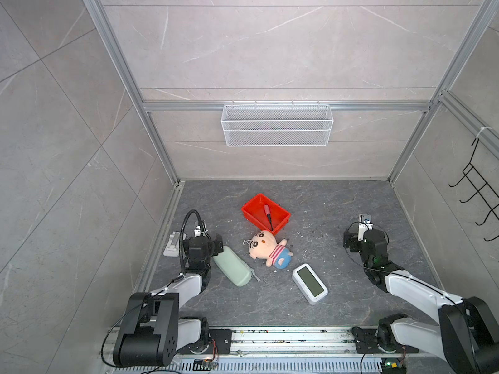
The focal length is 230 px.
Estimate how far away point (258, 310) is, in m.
0.814
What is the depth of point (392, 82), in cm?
89.2
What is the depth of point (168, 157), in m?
1.151
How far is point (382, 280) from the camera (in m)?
0.636
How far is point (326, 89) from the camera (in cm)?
89.8
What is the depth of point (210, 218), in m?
1.074
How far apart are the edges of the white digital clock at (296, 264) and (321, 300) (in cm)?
15.1
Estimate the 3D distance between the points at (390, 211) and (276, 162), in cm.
62.0
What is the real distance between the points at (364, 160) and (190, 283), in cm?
99.4
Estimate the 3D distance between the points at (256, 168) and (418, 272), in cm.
87.6
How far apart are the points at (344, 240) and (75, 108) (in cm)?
93.6
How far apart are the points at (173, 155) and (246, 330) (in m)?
0.876
